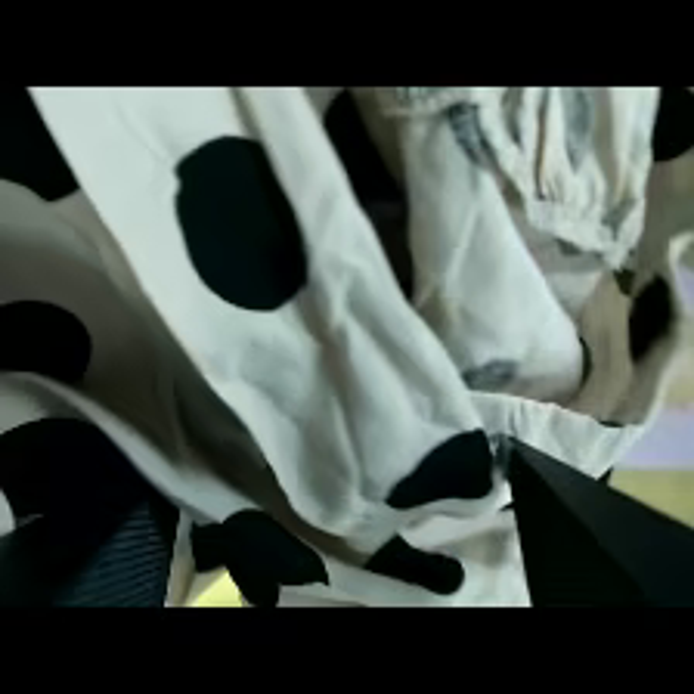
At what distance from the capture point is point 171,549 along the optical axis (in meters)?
0.117

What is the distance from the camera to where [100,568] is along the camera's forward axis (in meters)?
0.100

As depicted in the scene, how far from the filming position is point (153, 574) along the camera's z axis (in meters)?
0.109

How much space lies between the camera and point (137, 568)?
0.107 metres
